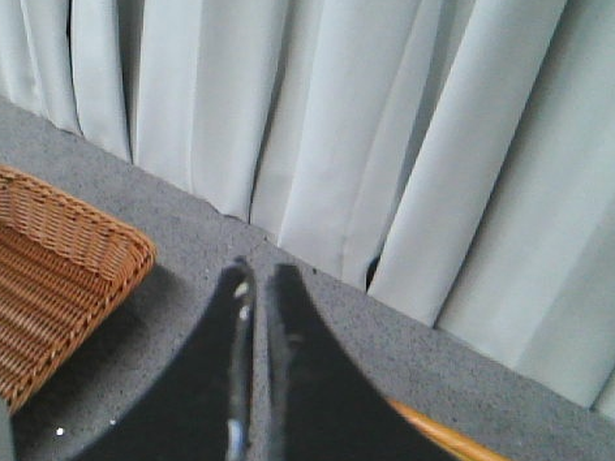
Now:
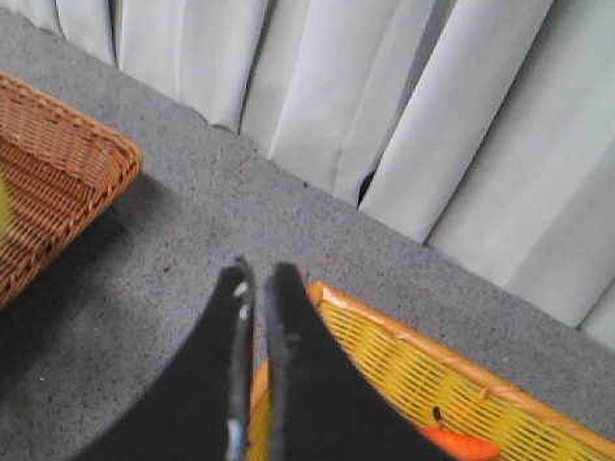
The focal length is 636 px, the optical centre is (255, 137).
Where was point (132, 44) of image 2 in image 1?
[146, 142]
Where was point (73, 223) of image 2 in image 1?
[91, 317]
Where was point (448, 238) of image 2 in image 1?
[457, 321]
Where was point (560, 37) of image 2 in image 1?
[541, 125]
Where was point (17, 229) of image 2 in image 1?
[38, 325]
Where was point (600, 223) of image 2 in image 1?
[598, 301]
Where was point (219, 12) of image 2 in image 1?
[226, 110]
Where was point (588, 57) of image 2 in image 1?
[568, 144]
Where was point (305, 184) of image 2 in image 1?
[314, 270]
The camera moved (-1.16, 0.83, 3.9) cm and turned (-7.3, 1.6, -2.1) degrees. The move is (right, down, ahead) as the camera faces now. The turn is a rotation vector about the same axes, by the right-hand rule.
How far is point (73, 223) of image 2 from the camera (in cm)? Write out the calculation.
In image 1: (91, 317)
Lens distortion: small
Without the rotation = (91, 317) rotated by (7.3, -1.6, 2.1) degrees = (72, 227)
Disparity in y = 227 - 223 = 4 px, too small to triangulate
Estimated depth: about 52.4 cm
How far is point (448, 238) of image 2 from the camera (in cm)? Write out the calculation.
In image 1: (457, 321)
Lens distortion: small
Without the rotation = (457, 321) rotated by (7.3, -1.6, 2.1) degrees = (427, 241)
Disparity in x = 427 - 448 = -21 px
Pixels from centre = 427 - 255 = 172 px
Depth = (focal length * move right - pixels from centre * move ahead) / disparity = (636 * (-1.16) - 172 * 3.9) / (-21) = (-737.76 - 670.8) / (-21) = -1408.56 / (-21) = 67.1 cm
